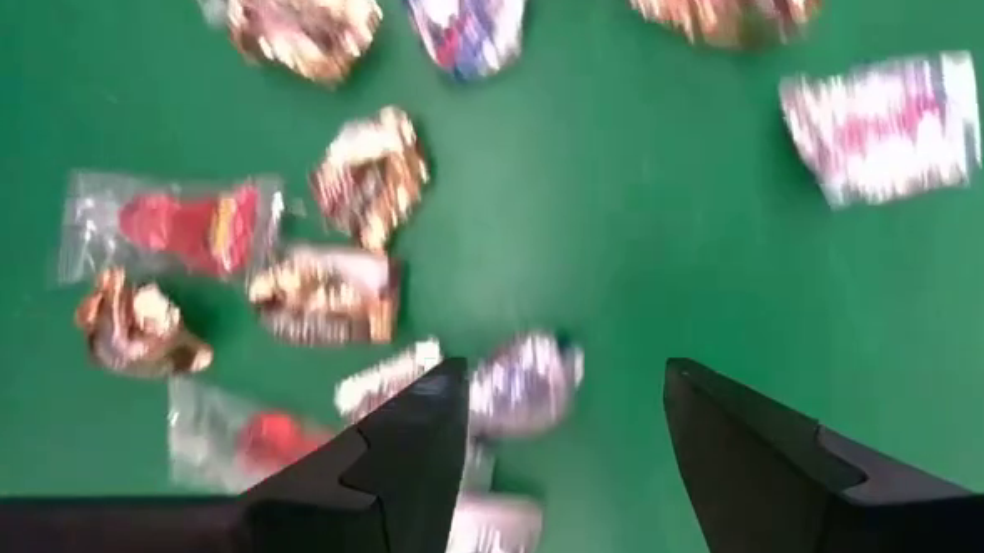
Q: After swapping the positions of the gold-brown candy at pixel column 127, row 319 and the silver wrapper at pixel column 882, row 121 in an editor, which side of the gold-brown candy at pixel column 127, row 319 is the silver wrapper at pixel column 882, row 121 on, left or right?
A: left
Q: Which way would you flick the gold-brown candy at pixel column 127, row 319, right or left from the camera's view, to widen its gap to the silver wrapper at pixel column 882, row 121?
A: left
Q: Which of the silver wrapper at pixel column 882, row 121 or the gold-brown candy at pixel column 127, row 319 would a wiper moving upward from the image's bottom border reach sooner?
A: the gold-brown candy
